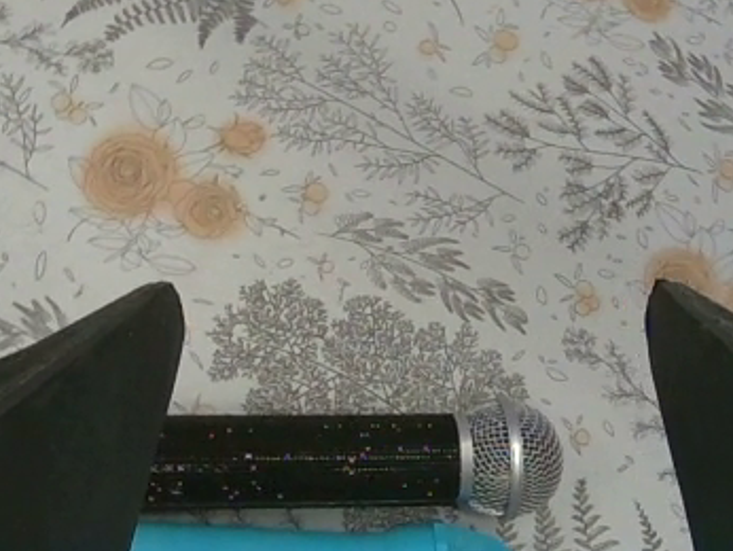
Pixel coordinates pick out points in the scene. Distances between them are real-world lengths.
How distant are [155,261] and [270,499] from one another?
122 mm

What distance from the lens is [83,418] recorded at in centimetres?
11.1

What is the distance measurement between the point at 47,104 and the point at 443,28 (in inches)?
7.89

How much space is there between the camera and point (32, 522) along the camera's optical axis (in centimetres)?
9.9

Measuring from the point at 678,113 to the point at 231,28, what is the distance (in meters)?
0.24

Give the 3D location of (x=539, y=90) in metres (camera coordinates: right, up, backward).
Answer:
(0.091, 0.098, -0.428)

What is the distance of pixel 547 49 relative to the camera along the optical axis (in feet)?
1.42

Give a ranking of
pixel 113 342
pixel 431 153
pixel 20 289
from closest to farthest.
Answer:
pixel 113 342 < pixel 20 289 < pixel 431 153

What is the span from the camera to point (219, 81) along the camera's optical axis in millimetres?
411

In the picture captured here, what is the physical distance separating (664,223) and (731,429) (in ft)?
1.10

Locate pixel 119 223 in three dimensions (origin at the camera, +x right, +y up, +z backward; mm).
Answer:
(-115, 25, -397)

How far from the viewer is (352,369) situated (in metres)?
0.40

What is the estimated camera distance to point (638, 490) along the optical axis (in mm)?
404

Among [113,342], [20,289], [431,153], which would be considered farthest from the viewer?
[431,153]

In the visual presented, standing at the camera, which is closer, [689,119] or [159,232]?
[159,232]

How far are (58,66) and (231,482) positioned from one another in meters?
0.21

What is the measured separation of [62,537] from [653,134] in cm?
39.1

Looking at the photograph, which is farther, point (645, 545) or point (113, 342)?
point (645, 545)

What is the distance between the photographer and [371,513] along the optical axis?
0.39 meters

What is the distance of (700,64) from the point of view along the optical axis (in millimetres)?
439

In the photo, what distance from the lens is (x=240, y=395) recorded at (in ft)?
1.29

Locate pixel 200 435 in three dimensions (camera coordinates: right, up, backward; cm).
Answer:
(-6.8, -6.5, -35.7)
